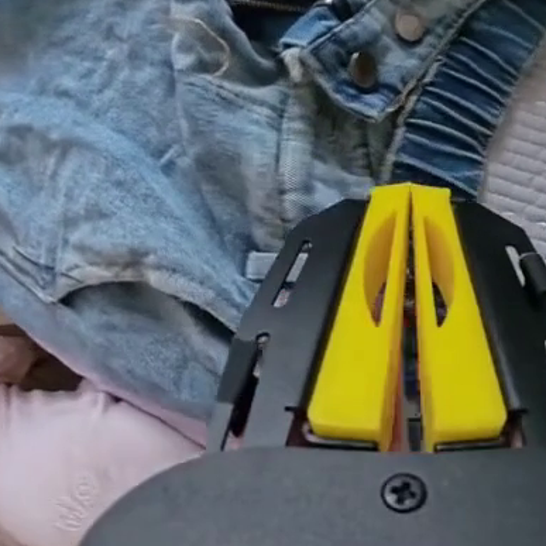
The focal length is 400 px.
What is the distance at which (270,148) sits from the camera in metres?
0.202

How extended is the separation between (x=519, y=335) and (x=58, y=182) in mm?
280

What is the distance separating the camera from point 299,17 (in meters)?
0.193

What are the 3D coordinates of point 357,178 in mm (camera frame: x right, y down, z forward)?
(44, -50, 206)

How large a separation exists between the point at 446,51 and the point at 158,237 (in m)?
0.191

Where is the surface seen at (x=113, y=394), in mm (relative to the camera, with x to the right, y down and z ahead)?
(-121, 91, 292)

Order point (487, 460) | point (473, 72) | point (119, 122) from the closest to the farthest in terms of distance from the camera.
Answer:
point (487, 460) → point (473, 72) → point (119, 122)

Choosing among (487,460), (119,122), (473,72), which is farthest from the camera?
(119,122)

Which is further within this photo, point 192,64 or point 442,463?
point 192,64

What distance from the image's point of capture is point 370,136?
0.198m

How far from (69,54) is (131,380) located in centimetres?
23.5

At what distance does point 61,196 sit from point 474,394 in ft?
0.885

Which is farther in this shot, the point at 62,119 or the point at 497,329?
the point at 62,119

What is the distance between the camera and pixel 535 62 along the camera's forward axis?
7.13 inches

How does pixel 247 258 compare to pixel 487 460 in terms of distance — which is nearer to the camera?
pixel 487 460

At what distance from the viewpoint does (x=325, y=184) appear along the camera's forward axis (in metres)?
0.203

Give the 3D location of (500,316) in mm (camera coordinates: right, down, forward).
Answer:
(43, 10, 69)

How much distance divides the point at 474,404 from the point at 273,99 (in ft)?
0.611

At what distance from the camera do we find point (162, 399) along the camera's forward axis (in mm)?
257

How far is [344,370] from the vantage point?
0.071 metres

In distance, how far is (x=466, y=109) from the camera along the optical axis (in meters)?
0.184

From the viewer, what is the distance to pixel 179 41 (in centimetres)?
20.1

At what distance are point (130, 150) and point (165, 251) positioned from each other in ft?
0.263
